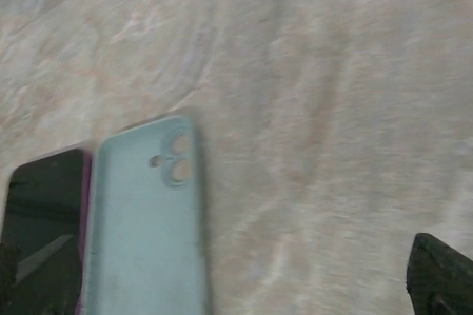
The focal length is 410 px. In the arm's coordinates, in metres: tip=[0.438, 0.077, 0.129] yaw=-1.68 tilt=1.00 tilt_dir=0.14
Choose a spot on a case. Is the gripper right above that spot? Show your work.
Case: at (150, 254)
Going straight down, the gripper lands at: (338, 294)
Error right in the picture: about -0.104 m
Error up in the picture: about 0.024 m
Picture right, in the arm's axes = (cos(yaw), sin(yaw)) = (cos(-1.68), sin(-1.68)) = (-0.109, -0.994)
Picture up, in the arm's axes = (-sin(yaw), cos(yaw)) = (0.994, -0.109)
Move = error right * picture right + error up * picture up = -0.104 * (-0.109, -0.994) + 0.024 * (0.994, -0.109) = (0.035, 0.101) m
Target = tip + move = (0.438, 0.077) + (0.035, 0.101) = (0.473, 0.178) m
Distance to move = sqrt(0.035^2 + 0.101^2) = 0.107 m
Lined up (within 0.02 m)? 0.107 >= 0.02, so no
